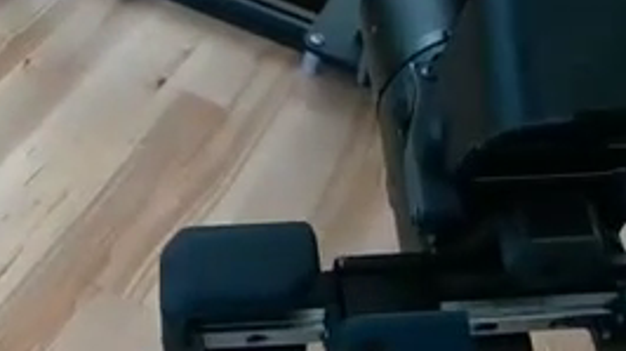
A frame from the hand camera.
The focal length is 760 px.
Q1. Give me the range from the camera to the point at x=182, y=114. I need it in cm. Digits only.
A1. 50.2

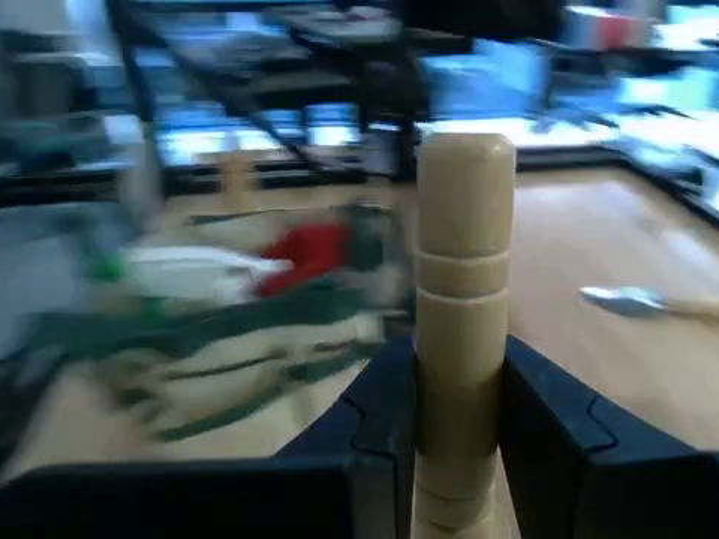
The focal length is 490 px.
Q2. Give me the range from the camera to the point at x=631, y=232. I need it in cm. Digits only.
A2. 59.3

